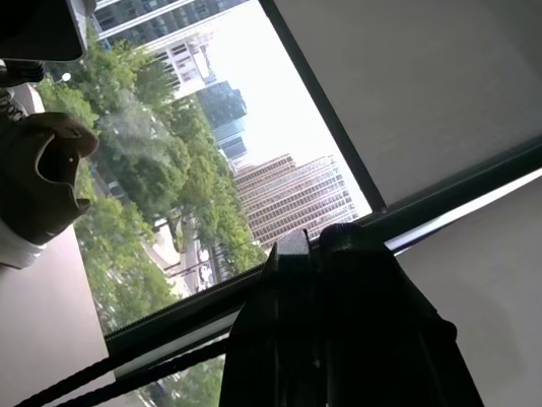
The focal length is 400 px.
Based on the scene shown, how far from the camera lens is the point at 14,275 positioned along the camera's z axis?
34.4 centimetres

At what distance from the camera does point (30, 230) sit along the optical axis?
1.108 ft

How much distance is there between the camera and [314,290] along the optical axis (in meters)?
0.069

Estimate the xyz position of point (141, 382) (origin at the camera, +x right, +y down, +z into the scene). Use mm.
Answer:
(-33, 45, 100)

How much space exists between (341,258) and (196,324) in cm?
73.2

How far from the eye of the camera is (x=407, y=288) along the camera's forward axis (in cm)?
7.1

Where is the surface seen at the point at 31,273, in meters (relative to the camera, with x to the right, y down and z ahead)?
(-0.221, 0.065, 0.368)

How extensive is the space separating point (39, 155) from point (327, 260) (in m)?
0.332

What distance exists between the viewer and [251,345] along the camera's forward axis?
6.1 centimetres

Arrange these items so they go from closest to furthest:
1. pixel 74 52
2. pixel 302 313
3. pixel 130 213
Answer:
pixel 302 313
pixel 74 52
pixel 130 213

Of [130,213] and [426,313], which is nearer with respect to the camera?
[426,313]

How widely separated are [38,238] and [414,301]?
35.8 centimetres

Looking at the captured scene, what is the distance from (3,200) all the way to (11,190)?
11 mm

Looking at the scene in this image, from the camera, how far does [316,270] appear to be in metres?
0.075

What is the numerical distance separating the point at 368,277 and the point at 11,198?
0.341 meters

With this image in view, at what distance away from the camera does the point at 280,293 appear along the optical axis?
67mm

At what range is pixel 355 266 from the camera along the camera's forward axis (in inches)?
2.86

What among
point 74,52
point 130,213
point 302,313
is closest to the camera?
point 302,313

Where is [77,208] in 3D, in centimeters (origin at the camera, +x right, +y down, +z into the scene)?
(-17.0, 0.5, 35.2)

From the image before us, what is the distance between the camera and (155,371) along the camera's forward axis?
0.095 meters

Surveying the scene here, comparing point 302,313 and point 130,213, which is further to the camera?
point 130,213
